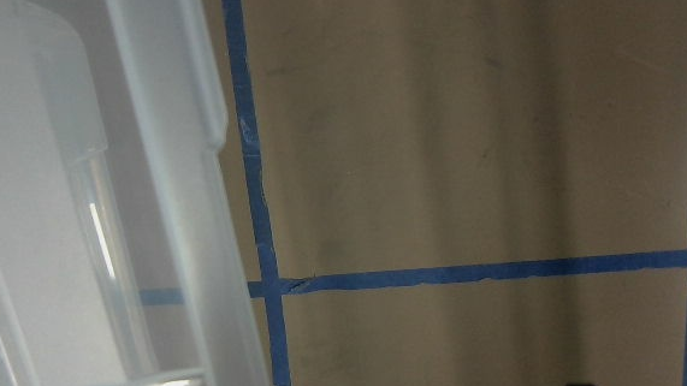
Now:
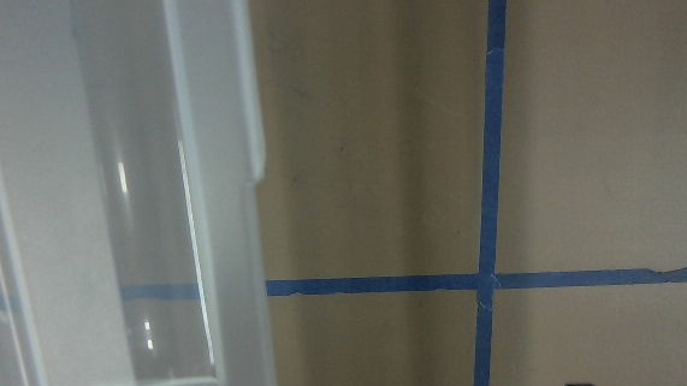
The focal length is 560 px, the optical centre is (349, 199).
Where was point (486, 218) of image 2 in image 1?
out of view
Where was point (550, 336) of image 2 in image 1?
out of view
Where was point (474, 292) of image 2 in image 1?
[685, 270]
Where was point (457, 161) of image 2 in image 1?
[667, 125]
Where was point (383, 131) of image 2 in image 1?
[582, 97]
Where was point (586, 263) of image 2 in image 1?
out of view
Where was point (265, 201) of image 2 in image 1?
[453, 181]
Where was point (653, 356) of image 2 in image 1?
out of view
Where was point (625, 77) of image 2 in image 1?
out of view
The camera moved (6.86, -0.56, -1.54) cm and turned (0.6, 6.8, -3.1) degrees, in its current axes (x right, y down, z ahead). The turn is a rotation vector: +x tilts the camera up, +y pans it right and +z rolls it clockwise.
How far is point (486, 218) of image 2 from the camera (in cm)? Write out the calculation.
Match in image 1: out of view, so can't triangulate
Estimated depth ≈ 33.2 cm
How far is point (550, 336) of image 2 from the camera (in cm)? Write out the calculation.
Match in image 1: out of view, so can't triangulate
Estimated depth ≈ 35.2 cm
